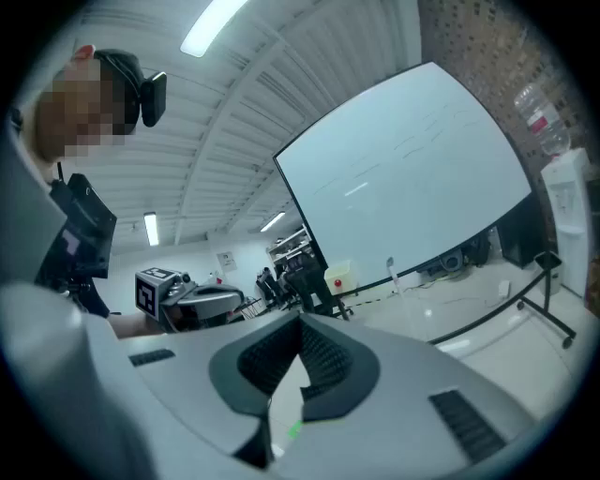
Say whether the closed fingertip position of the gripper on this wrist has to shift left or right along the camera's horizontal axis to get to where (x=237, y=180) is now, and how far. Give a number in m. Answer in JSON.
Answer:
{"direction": "left", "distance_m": 1.133}

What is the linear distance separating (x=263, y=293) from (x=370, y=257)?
366.6 centimetres

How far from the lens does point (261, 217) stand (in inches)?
157.03

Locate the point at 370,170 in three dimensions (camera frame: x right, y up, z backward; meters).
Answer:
(0.307, 0.287, -0.538)

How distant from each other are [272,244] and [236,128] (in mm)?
3537

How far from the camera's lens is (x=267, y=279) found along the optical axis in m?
3.016

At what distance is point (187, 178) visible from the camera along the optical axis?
163.8 centimetres

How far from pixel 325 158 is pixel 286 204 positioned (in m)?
3.335

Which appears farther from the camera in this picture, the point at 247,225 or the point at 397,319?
the point at 247,225

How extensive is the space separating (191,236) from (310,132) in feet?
12.077

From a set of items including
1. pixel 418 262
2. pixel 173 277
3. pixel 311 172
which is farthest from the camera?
pixel 311 172

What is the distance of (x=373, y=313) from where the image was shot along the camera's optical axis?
1.546 m

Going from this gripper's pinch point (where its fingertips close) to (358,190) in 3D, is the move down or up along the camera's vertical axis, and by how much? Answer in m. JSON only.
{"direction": "up", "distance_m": 0.253}

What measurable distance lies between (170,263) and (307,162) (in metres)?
3.517

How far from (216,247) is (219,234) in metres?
0.403

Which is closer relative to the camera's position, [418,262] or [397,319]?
[418,262]

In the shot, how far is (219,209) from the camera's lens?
2.888 meters

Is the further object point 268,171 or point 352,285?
point 268,171

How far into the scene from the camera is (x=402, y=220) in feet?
1.636

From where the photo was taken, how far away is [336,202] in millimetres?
626

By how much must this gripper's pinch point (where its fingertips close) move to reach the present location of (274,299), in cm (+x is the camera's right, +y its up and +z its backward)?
(-67.1, -162.2, -342.7)

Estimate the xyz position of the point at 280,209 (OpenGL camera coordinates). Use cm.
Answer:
(-54.0, 77.4, -395.2)

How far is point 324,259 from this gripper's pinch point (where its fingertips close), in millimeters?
588

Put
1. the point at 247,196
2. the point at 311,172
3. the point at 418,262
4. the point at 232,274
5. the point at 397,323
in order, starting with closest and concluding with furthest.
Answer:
the point at 418,262
the point at 311,172
the point at 397,323
the point at 247,196
the point at 232,274

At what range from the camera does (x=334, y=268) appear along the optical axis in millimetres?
629

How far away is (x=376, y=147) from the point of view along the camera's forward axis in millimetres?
513

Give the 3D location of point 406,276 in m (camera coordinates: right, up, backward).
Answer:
(1.754, -0.650, -1.950)
